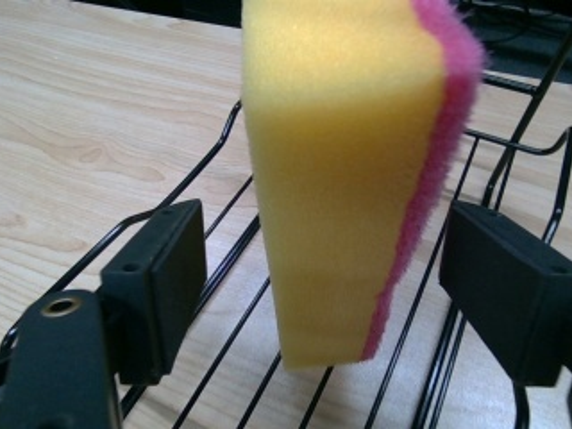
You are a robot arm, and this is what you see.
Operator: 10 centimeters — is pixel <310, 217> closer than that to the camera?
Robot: Yes.
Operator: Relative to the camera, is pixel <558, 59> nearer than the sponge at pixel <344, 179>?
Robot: No.
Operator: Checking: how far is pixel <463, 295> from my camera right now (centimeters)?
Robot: Close to 9.5 centimeters.
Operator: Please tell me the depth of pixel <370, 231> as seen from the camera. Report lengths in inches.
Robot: Roughly 2.7 inches from the viewpoint.
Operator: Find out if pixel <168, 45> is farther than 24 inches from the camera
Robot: No.
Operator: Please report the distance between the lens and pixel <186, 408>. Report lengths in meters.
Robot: That's 0.157 meters.
